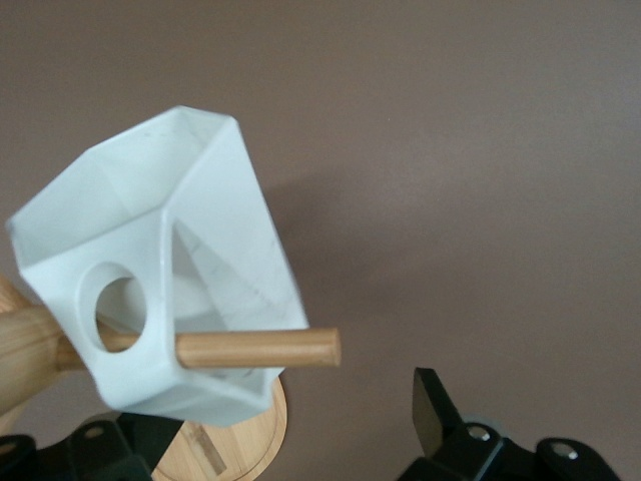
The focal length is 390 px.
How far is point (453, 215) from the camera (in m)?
0.425
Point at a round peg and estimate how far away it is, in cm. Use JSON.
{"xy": [262, 349], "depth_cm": 9.9}
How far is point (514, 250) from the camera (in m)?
0.440
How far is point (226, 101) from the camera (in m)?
0.378
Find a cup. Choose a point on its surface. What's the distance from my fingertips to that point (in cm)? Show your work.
Where the fingertips would meet: at (299, 391), depth: about 16.4 cm
Cup: at (201, 230), depth: about 11.6 cm
Forward = object depth - fingertip depth = 11.6 - 16.4 = -4.8 cm
Right of the fingertips: about -2.6 cm
Down from the fingertips: about -6.6 cm
Distance = sqrt(forward^2 + right^2 + down^2) = sqrt((-4.8)^2 + (-2.6)^2 + (-6.6)^2) = 8.6 cm
